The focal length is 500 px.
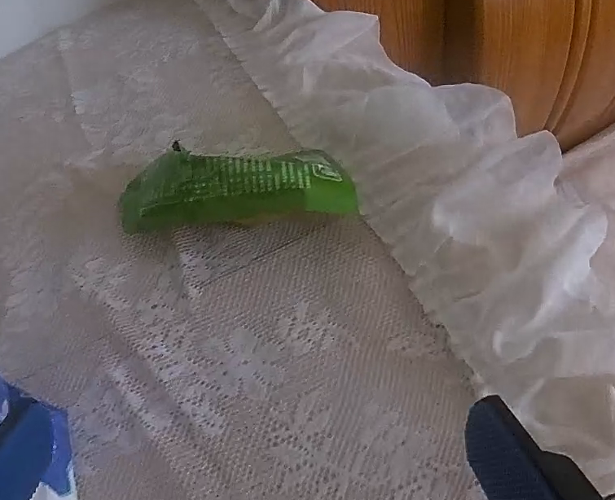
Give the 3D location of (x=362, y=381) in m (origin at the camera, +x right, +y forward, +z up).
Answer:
(0.022, 0.194, -0.052)

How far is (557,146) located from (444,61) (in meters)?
0.248

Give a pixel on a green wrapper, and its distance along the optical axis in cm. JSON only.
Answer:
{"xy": [239, 190], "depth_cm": 20.6}

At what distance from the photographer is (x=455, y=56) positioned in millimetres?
411

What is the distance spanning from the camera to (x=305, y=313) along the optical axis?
0.688 ft

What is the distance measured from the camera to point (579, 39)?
44.9 cm

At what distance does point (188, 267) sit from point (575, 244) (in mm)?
173

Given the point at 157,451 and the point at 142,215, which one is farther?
the point at 142,215

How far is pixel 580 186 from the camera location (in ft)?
2.061

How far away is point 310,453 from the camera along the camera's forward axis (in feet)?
0.592

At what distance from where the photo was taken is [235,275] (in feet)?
0.724

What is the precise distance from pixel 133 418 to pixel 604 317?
20.3cm

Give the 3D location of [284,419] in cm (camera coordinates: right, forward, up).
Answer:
(-0.8, 18.7, -6.6)

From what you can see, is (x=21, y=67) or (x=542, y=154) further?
(x=21, y=67)

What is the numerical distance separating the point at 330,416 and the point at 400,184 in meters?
0.105

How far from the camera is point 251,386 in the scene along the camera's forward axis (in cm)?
19.5

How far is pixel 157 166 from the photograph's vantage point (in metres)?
0.225

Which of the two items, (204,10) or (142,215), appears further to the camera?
(204,10)
